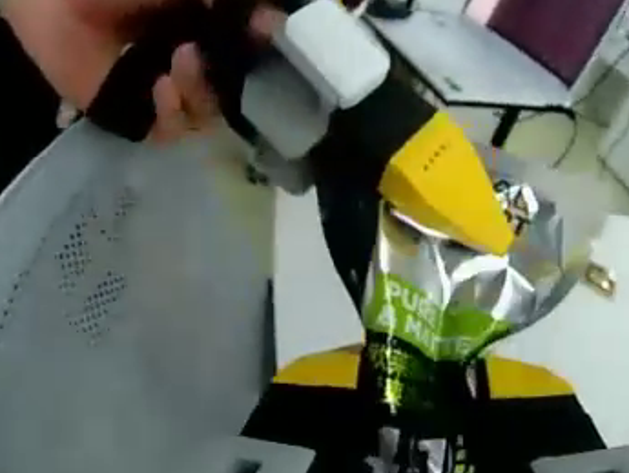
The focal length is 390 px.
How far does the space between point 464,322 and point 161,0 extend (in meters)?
0.15

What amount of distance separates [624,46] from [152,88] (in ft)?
11.41

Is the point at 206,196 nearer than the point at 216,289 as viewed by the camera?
No

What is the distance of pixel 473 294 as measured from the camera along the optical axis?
9.5 centimetres

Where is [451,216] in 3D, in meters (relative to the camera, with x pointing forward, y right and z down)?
(0.100, 0.037, -0.005)

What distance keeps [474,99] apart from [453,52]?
14.1 centimetres

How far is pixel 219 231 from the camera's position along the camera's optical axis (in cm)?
37.1

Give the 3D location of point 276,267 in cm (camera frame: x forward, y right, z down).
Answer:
(35.6, -3.6, 2.9)

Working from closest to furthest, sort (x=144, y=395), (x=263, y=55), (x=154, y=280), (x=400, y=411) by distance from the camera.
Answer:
(x=400, y=411) < (x=263, y=55) < (x=144, y=395) < (x=154, y=280)

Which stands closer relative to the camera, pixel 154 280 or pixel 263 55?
pixel 263 55

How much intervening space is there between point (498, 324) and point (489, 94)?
0.45 metres

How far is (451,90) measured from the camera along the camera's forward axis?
426 millimetres

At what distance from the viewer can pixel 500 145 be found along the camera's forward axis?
0.75 meters

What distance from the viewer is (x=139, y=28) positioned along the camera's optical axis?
0.12 meters

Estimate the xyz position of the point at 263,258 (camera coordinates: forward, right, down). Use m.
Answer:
(0.363, -0.049, 0.021)

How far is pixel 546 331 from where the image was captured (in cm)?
33.5

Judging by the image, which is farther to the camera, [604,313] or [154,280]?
[604,313]

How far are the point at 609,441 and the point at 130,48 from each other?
441mm

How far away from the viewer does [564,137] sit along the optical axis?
249.0 cm

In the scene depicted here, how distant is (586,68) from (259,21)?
560 mm

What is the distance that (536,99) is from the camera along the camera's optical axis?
18.28 inches

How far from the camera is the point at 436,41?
0.54 m

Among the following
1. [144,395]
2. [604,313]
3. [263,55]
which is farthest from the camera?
[604,313]
